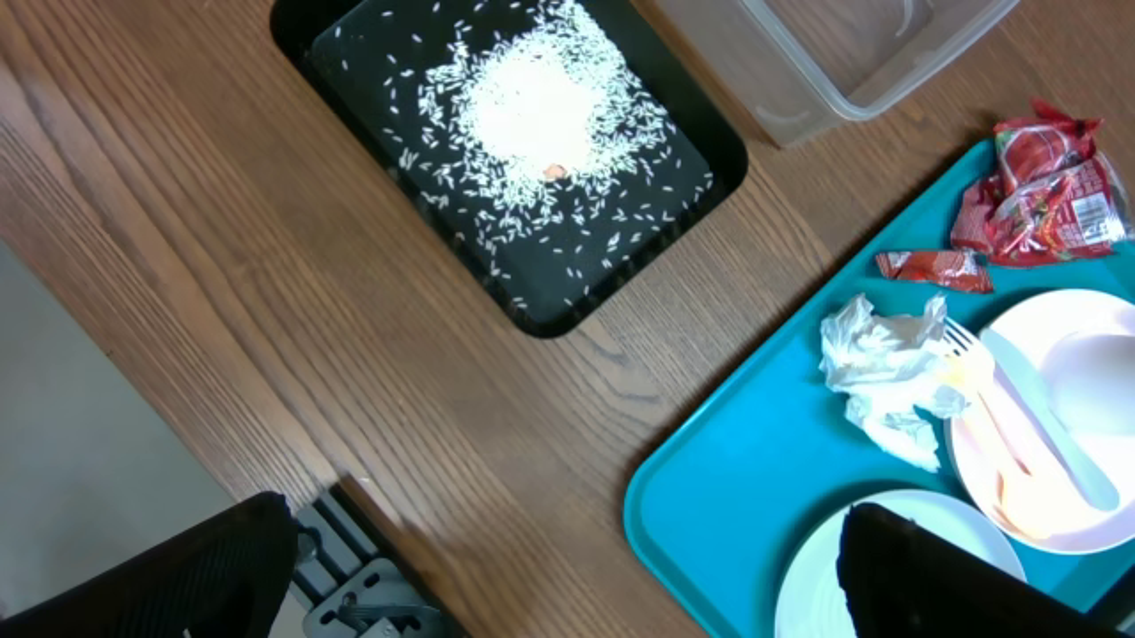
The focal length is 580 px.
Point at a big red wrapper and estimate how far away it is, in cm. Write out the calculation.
Pixel: (1041, 215)
Edge pixels: (1029, 267), (1080, 121)
Size in the image = √((1080 - 1029)² + (267 - 121)²) = 155 px
Actual size ≈ 9.7 cm
Distance = focal length · actual size / size in the image = 580 · 9.7 / 155 = 36.3 cm
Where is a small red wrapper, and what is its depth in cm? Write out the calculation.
Pixel: (947, 268)
Edge pixels: (876, 257), (988, 275)
Size in the image = √((988 - 876)² + (275 - 257)²) = 113 px
Actual size ≈ 8.0 cm
Distance = focal length · actual size / size in the image = 580 · 8.0 / 113 = 41.1 cm
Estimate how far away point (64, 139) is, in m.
0.371
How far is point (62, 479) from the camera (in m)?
1.116
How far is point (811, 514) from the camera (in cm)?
40.7
